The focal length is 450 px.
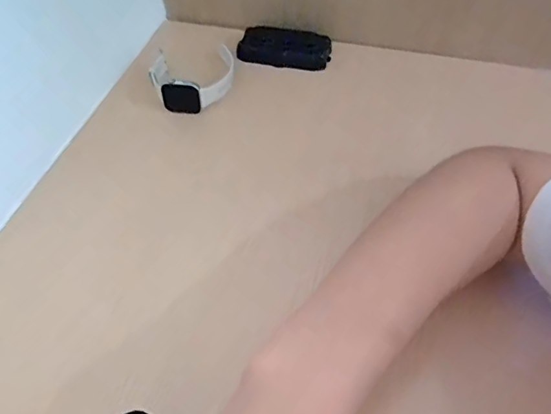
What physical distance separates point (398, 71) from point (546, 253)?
0.321 metres

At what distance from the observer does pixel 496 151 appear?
33.7cm

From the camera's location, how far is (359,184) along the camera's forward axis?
438 millimetres

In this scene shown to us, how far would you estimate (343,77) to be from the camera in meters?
0.533

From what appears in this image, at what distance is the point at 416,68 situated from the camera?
53.8cm

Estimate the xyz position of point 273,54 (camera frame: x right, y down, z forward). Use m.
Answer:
(-0.003, -0.185, 0.539)

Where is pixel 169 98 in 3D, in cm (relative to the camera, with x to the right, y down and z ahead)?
(-11.3, -11.6, 47.6)

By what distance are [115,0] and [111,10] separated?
15 mm

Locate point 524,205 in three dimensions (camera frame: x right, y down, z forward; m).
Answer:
(0.167, -0.001, 0.299)

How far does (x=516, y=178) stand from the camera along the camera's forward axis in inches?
12.08

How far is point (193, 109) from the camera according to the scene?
0.482 metres

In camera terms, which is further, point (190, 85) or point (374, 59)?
point (374, 59)

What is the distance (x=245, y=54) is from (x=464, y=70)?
0.865ft

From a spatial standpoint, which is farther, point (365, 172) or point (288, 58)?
point (288, 58)

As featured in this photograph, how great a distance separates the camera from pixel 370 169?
0.444 meters

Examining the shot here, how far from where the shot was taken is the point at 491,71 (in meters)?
0.529

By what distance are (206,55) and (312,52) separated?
0.134 metres

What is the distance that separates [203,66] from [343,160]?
0.747ft

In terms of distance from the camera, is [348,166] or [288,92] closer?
[348,166]

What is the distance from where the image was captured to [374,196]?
1.399ft

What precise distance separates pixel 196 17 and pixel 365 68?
23.9 centimetres
